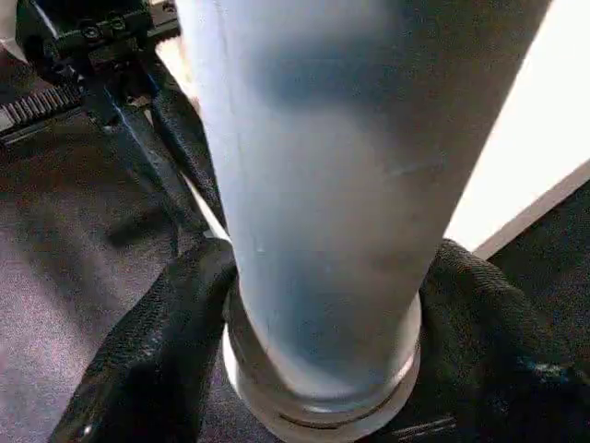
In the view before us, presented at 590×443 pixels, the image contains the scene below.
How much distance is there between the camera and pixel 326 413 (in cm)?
9.3

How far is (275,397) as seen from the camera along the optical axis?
0.304ft

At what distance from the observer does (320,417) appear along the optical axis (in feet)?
0.305

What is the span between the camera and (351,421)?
9.5cm

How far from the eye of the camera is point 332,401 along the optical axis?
9.1cm

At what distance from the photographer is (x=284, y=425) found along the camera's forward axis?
0.308 ft
